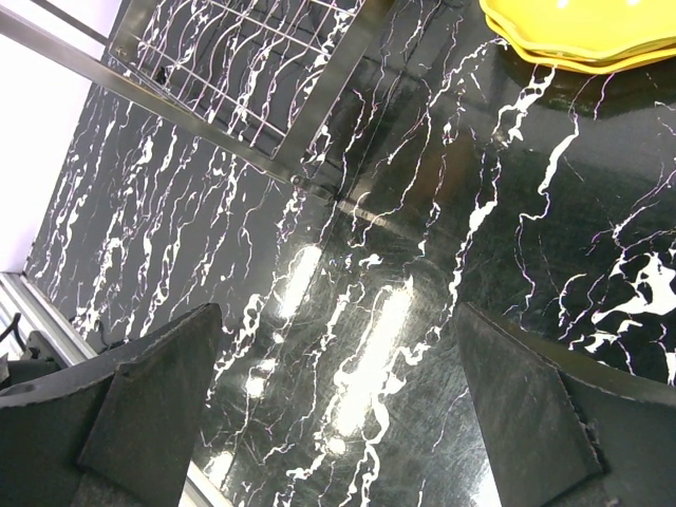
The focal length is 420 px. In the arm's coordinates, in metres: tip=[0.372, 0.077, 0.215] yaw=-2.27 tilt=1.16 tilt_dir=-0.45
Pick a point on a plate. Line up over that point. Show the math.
Plate: at (574, 29)
Where the gripper would land: (472, 331)
Offset right in the picture ≈ 0.096 m
Offset up in the picture ≈ 0.202 m
Picture right, in the arm's axes = (cos(yaw), sin(yaw)) = (cos(-2.27), sin(-2.27)) = (-0.644, -0.765)
Picture up, in the arm's axes = (-sin(yaw), cos(yaw)) = (0.765, -0.644)
Move = offset right × picture right + offset up × picture up = 0.096 × (-0.644, -0.765) + 0.202 × (0.765, -0.644) = (0.093, -0.204) m
Goal = tip + move = (0.372, 0.077) + (0.093, -0.204) = (0.465, -0.127) m
Length of the move = √(0.093² + (-0.204)²) = 0.224 m
Lined up before the move (within 0.02 m)? 0.224 ≥ 0.02, so no
